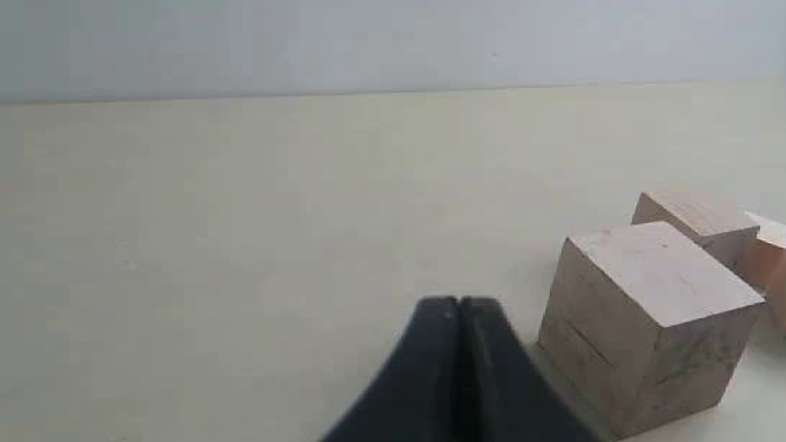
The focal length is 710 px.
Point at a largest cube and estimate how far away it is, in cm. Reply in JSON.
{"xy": [648, 321], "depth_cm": 35.0}
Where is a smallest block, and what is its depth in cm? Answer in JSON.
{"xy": [759, 264], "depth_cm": 52.9}
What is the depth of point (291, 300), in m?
0.44
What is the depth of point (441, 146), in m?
0.68
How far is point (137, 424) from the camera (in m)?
0.34
